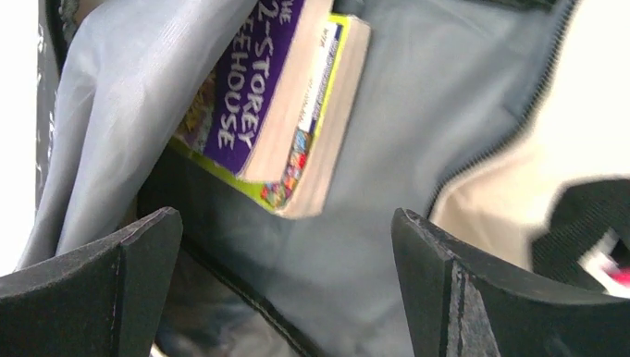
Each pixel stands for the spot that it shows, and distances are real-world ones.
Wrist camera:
Determine the distance from the spot at pixel (402, 66) to the spot at pixel (129, 162).
Answer:
6.5 in
Tell me which of the spot at pixel (555, 286) and the spot at pixel (353, 47) is more distant from the lens.
Answer:
the spot at pixel (353, 47)
What distance is the spot at pixel (33, 17) from the camera at?
Answer:
22.9 in
Which one is closer to the lens, the spot at pixel (40, 166) or the spot at pixel (402, 66), in this image?
Answer:
the spot at pixel (402, 66)
Depth to the spot at pixel (129, 162), please.
Answer:
7.3 in
Along the viewing direction, how far away is the spot at pixel (103, 250)?
Answer:
3.8 in
Straight-line distance, the spot at pixel (33, 17) to the spot at pixel (103, 250)?
Answer:
26.1 in
